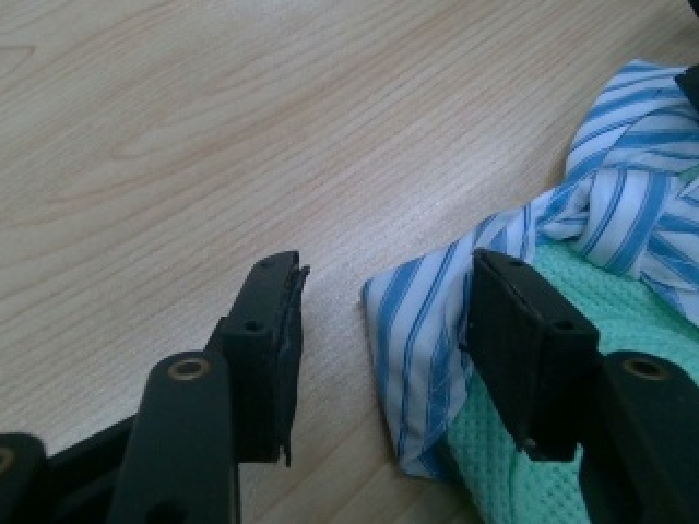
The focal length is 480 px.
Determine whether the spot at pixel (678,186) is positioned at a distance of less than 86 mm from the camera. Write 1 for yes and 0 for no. 0
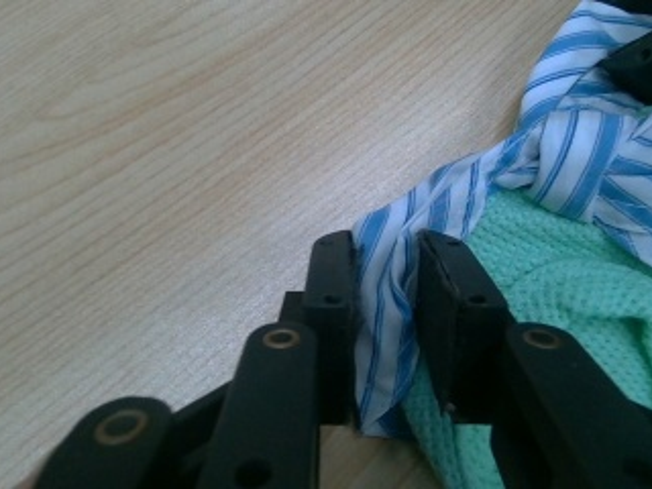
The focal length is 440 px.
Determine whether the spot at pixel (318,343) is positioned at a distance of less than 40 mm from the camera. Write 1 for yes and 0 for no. 0
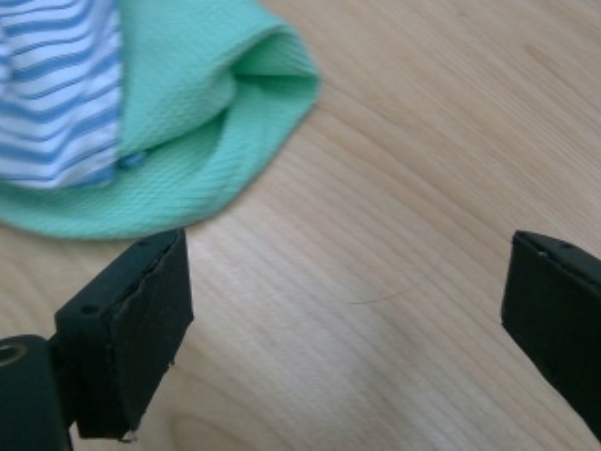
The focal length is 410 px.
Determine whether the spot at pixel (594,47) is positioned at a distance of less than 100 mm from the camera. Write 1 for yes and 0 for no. 0
